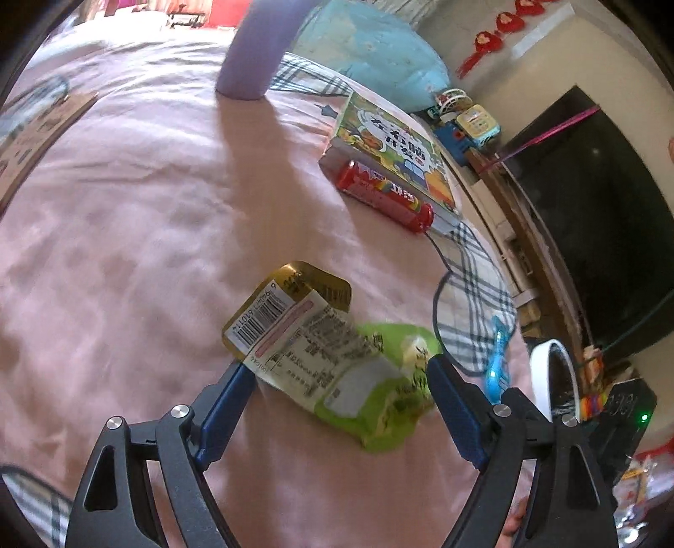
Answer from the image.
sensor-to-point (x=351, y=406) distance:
12.1 cm
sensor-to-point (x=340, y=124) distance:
21.9 cm
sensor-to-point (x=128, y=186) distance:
11.7 cm
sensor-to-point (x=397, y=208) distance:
22.1 cm
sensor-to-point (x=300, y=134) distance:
22.6 cm
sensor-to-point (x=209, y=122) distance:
17.6 cm
